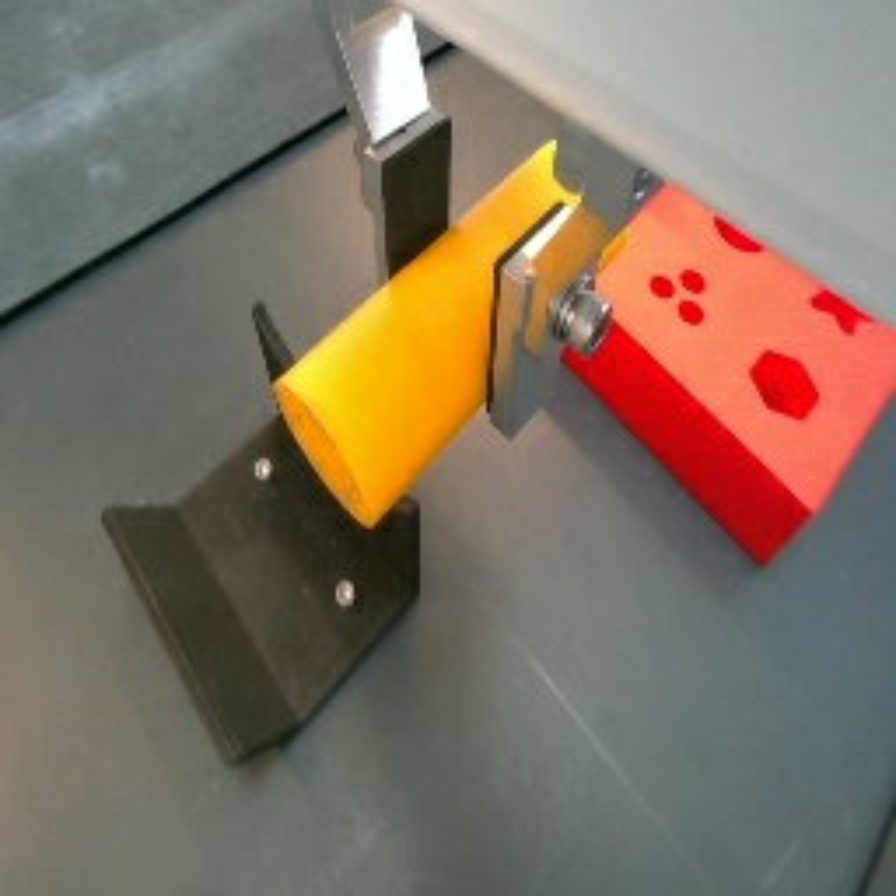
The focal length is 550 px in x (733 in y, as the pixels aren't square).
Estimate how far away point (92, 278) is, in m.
0.383
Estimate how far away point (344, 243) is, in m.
0.404
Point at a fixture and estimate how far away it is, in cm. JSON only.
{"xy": [250, 596], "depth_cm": 28.2}
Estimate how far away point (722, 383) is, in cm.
29.4
